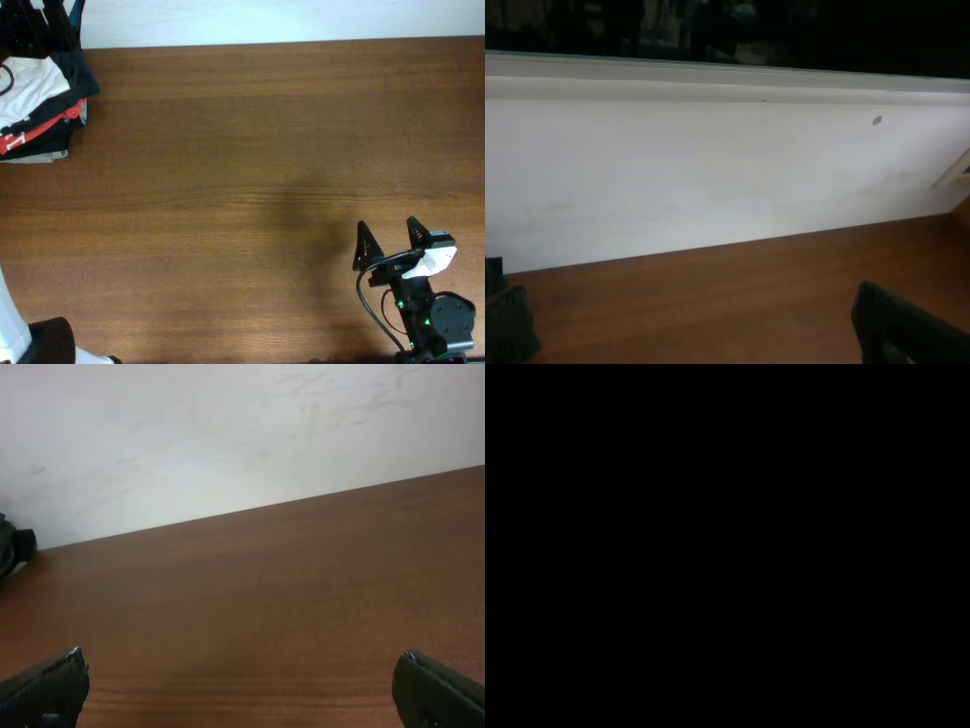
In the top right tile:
point x=616, y=139/point x=557, y=331 farther from lens: point x=557, y=331
the white wall near x=672, y=173 depth from viewpoint (metres): 0.53
farther of point x=872, y=346 and point x=870, y=102: point x=870, y=102
point x=868, y=332 z distance from camera (metres): 0.09
point x=635, y=84 depth (from camera) (metres): 0.40
point x=946, y=273 observed depth (metres): 0.87
